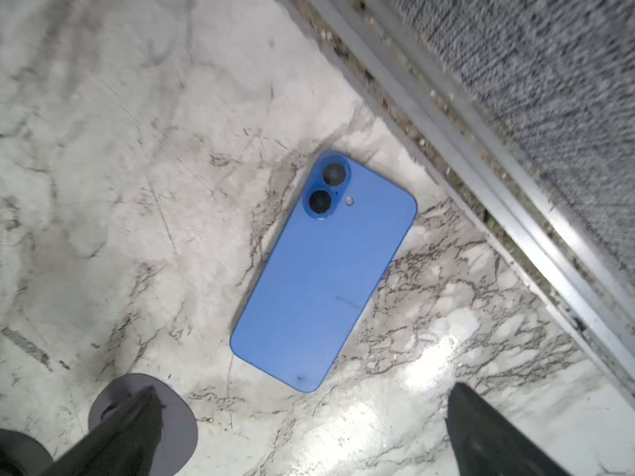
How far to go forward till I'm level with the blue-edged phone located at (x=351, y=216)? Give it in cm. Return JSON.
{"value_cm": 10.8}
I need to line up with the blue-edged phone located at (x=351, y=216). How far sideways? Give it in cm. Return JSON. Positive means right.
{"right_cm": 3.6}
